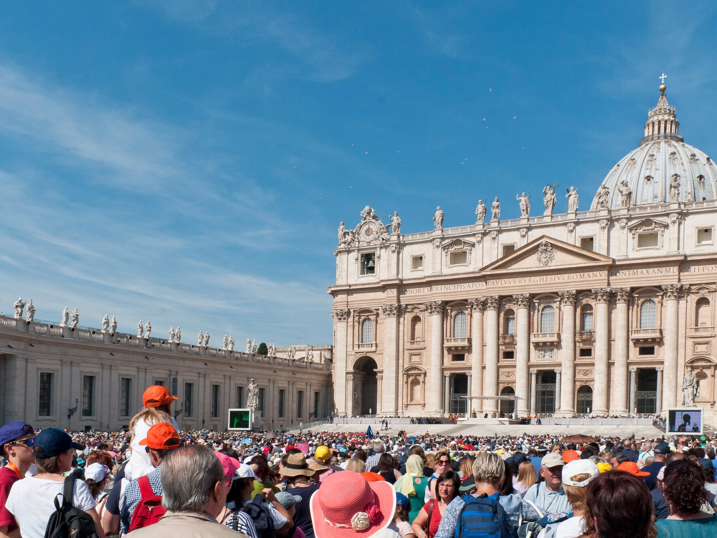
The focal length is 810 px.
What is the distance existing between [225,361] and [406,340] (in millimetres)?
16068

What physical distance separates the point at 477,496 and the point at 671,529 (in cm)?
167

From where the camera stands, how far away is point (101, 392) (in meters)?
55.1

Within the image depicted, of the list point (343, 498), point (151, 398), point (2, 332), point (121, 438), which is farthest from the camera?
point (2, 332)

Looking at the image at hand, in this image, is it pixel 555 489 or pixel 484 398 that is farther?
pixel 484 398

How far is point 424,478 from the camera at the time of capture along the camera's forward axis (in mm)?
9267

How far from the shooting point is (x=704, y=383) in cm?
5909

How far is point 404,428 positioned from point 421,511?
174 feet

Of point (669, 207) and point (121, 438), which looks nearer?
point (121, 438)

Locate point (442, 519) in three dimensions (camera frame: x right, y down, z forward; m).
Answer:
(0.69, 2.07, 6.71)

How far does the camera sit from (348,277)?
7594cm

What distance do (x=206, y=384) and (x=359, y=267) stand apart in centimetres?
1857

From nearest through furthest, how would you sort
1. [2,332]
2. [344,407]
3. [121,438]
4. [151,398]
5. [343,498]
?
[343,498] < [151,398] < [121,438] < [2,332] < [344,407]

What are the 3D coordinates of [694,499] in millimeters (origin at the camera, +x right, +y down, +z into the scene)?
(2333, 1599, 5642)

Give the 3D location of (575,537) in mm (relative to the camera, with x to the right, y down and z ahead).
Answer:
(1451, 1794, 5433)

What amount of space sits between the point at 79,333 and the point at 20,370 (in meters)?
5.48

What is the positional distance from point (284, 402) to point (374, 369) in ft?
28.8

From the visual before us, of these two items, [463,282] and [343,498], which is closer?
[343,498]

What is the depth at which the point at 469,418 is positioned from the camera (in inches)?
2535

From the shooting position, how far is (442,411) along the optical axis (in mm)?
68766

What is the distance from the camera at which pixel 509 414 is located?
64526mm

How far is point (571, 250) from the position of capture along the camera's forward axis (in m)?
64.1

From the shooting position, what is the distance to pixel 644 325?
205ft
